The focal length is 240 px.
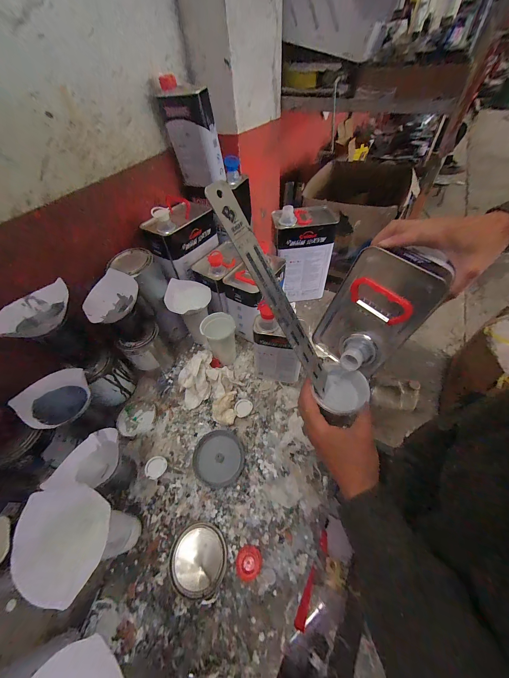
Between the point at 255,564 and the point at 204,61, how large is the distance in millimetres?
1066

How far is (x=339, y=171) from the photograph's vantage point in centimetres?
119.3

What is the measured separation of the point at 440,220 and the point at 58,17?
24.81 inches

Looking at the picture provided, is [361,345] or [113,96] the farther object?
[113,96]

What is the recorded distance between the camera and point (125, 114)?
48.9cm

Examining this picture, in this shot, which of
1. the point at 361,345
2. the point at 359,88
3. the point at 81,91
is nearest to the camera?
the point at 361,345

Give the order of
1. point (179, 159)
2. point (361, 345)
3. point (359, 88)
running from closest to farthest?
point (361, 345)
point (179, 159)
point (359, 88)

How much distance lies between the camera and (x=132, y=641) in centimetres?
35.8

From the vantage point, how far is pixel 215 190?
0.713 feet

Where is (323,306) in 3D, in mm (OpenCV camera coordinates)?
(231, -110, 793)

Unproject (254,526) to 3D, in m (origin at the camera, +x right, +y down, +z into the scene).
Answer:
(0.001, 0.348, 0.437)

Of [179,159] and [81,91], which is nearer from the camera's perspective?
[81,91]

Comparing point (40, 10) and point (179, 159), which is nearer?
point (40, 10)

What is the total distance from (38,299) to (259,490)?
21.97 inches

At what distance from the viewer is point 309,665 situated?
463 millimetres

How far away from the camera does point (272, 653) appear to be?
1.165 feet

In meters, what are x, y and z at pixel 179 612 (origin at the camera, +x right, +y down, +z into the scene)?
(-0.119, 0.431, 0.372)

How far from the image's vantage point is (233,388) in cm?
60.2

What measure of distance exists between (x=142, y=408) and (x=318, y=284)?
0.621 meters

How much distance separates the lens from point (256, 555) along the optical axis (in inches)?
16.27

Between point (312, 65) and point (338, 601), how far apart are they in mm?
1393

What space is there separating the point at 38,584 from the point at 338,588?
58.2 centimetres

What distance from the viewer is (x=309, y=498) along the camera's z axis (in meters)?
0.459
